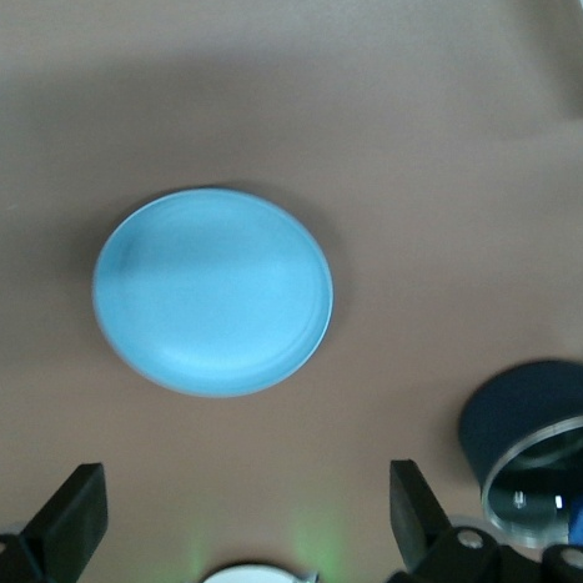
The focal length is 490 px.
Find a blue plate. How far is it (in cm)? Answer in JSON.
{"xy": [212, 290], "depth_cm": 42.2}
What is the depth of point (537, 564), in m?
0.10
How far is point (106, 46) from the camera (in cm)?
33.0
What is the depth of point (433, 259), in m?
0.41
